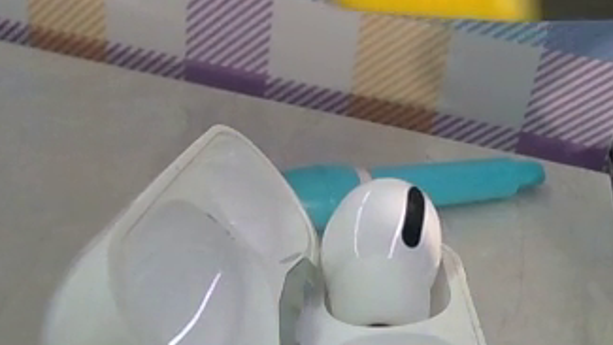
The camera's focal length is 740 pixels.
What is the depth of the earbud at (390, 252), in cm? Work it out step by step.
Actual size ≈ 1.4 cm
Endpoints: (321, 252), (440, 252)
Apparent size = 440 − 321 = 119 px
Depth = focal length × actual size / apparent size = 740 × 1.4 / 119 = 8.7 cm
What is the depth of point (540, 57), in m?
0.702
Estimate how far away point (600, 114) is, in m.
0.718
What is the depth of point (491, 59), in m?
0.711
